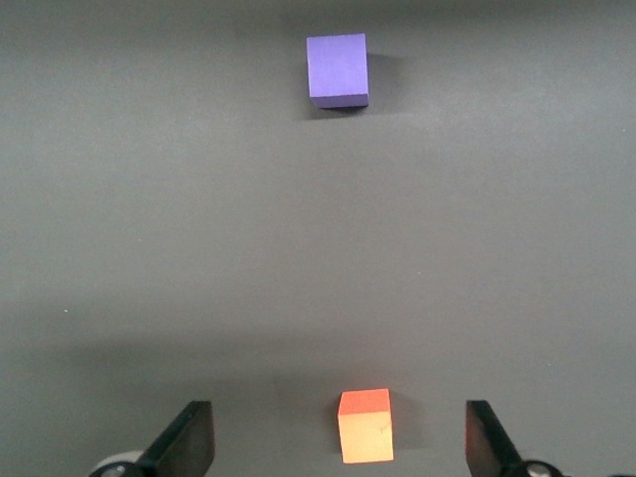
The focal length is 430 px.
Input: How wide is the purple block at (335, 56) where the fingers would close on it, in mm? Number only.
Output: 60
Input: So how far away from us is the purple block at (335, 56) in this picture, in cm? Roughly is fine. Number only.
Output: 44
